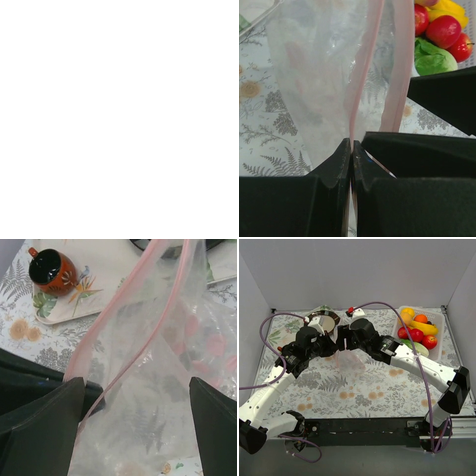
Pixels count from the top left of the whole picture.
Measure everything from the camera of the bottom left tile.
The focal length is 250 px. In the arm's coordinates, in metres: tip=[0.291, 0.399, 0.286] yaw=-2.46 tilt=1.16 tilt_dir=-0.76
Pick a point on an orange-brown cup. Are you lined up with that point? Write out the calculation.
Orange-brown cup: pixel (52, 269)
Spot straight below the gripper: (186, 406)
Offset right in the image: about -0.239 m
Offset up in the image: about 0.262 m
Image right, in the arm's axes = (cos(yaw), sin(yaw)) = (cos(-2.46), sin(-2.46)) = (-0.777, -0.630)
Image up, in the arm's axes = (-sin(yaw), cos(yaw)) = (0.630, -0.777)
Move = offset right * image right + offset up * image up = -0.239 * (-0.777, -0.630) + 0.262 * (0.630, -0.777) = (0.351, -0.053) m
Target = tip + move = (0.291, 0.399) + (0.351, -0.053) = (0.642, 0.346) m
Length of the move = sqrt(0.351^2 + (-0.053)^2) = 0.355 m
Lined up (within 0.02 m)? 0.355 >= 0.02, so no
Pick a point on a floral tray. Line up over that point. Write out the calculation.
Floral tray: pixel (62, 311)
Spot straight below the gripper: (186, 406)
Offset right in the image: about -0.233 m
Offset up in the image: about 0.187 m
Image right, in the arm's axes = (cos(yaw), sin(yaw)) = (cos(-2.46), sin(-2.46)) = (-0.777, -0.630)
Image up, in the arm's axes = (-sin(yaw), cos(yaw)) = (0.630, -0.777)
Move = offset right * image right + offset up * image up = -0.233 * (-0.777, -0.630) + 0.187 * (0.630, -0.777) = (0.299, 0.001) m
Target = tip + move = (0.291, 0.399) + (0.299, 0.001) = (0.590, 0.400) m
Length of the move = sqrt(0.299^2 + 0.001^2) = 0.299 m
Lined up to begin with (within 0.02 m)? 0.299 >= 0.02, so no
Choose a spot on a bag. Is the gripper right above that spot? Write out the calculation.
Bag: pixel (176, 342)
Spot straight below the gripper: (186, 406)
Offset right in the image: about -0.011 m
Offset up in the image: about 0.104 m
Image right, in the arm's axes = (cos(yaw), sin(yaw)) = (cos(-2.46), sin(-2.46)) = (-0.777, -0.630)
Image up, in the arm's axes = (-sin(yaw), cos(yaw)) = (0.630, -0.777)
Move = offset right * image right + offset up * image up = -0.011 * (-0.777, -0.630) + 0.104 * (0.630, -0.777) = (0.074, -0.074) m
Target = tip + move = (0.291, 0.399) + (0.074, -0.074) = (0.365, 0.325) m
Length of the move = sqrt(0.074^2 + (-0.074)^2) = 0.105 m
Lined up (within 0.02 m)? 0.105 >= 0.02, so no
